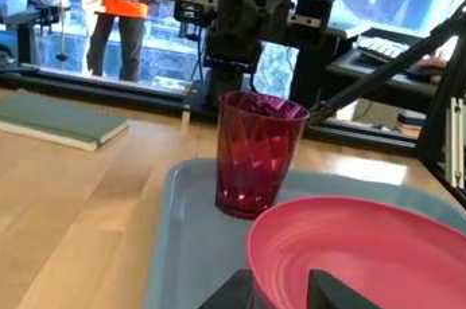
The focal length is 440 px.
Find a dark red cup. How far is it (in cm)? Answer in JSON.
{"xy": [263, 120], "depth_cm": 40.1}
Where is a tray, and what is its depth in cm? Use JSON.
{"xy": [200, 234], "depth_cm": 43.1}
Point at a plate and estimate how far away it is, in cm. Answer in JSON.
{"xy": [418, 268], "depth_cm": 43.6}
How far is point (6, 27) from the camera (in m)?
1.942
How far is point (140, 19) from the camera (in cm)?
304.3
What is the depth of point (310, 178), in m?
0.556
